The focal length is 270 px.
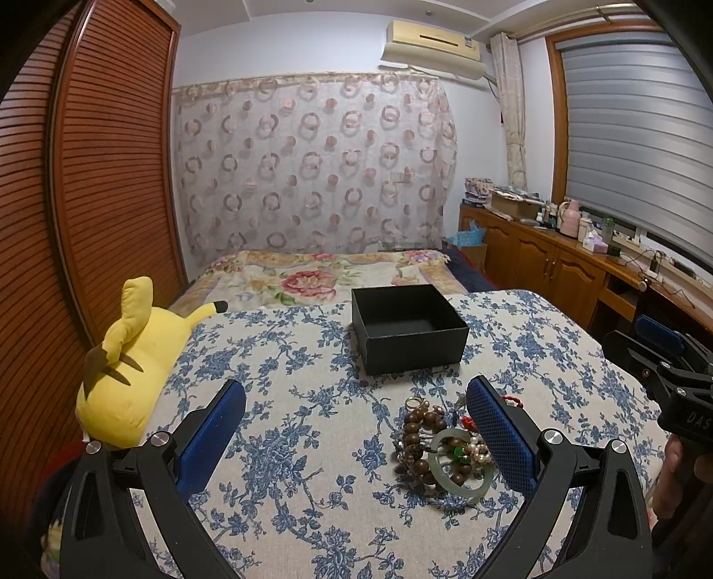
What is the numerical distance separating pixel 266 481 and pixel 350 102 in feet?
7.529

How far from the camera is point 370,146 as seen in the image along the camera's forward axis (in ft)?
6.255

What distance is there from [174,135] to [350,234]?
1.764m

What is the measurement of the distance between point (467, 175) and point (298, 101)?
1566 millimetres

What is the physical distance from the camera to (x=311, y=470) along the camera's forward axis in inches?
8.26

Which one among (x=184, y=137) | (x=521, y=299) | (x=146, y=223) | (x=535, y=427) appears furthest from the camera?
(x=184, y=137)

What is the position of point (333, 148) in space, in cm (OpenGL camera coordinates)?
(-17.3, 119.5, -188.1)

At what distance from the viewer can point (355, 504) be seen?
7.13 inches

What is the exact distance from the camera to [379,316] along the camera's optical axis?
0.423 metres

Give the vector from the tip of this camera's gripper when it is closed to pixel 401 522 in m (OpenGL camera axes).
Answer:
(0.036, -0.140, -0.034)

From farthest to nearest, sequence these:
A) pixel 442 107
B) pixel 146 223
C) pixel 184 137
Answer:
pixel 442 107 > pixel 184 137 > pixel 146 223

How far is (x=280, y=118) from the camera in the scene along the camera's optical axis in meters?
1.693

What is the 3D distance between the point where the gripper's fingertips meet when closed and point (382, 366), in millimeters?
193

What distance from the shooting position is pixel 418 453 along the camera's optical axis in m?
0.199

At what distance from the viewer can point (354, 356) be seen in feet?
1.167

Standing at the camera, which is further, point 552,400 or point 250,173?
point 250,173

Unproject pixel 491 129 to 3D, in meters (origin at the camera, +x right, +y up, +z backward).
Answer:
(1.234, 1.591, -1.912)

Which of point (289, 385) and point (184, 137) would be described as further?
point (184, 137)

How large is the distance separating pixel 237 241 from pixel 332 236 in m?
0.793

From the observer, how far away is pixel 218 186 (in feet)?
6.012

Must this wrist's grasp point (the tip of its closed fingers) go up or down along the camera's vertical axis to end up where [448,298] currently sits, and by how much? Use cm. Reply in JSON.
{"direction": "up", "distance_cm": 4.4}

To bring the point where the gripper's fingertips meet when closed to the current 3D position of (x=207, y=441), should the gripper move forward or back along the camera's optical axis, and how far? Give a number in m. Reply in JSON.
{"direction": "back", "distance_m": 0.059}

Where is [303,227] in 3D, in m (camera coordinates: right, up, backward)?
(-0.427, 0.608, -2.125)

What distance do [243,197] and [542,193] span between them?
236.6 cm

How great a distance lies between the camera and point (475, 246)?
6.191 feet

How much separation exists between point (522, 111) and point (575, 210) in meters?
1.031

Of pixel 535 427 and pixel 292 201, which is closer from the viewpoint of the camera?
pixel 535 427
